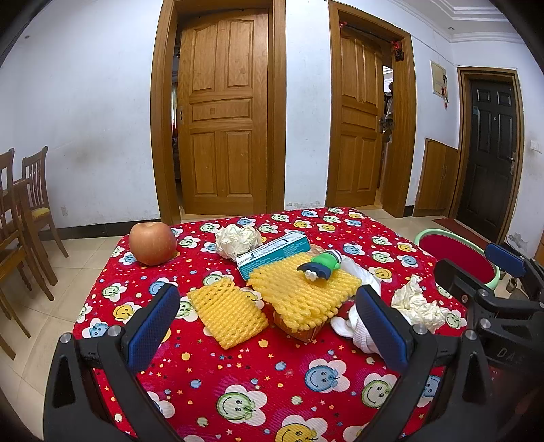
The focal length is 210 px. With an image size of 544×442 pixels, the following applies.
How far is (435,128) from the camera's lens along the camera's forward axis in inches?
60.76

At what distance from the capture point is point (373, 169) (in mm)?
2062

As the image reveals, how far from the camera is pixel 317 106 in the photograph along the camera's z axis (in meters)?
1.350

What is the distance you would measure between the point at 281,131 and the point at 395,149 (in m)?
1.314

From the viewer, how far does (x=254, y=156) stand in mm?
1656

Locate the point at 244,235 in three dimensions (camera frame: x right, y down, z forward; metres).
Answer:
(-0.035, 0.014, 0.293)

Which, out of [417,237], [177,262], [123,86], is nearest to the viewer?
[177,262]

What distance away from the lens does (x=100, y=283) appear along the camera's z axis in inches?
8.58

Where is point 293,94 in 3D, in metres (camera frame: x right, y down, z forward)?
(0.176, -0.942, 1.289)

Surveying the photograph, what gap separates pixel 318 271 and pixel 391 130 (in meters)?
2.483

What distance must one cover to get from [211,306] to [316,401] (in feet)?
0.445

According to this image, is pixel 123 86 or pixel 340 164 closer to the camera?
pixel 123 86

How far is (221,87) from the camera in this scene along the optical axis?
1424 millimetres

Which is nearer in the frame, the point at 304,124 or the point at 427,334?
the point at 427,334

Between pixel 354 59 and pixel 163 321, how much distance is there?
7.651 ft

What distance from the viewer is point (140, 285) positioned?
0.230 metres

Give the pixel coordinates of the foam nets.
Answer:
(227,315)

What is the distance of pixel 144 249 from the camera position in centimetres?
25.7
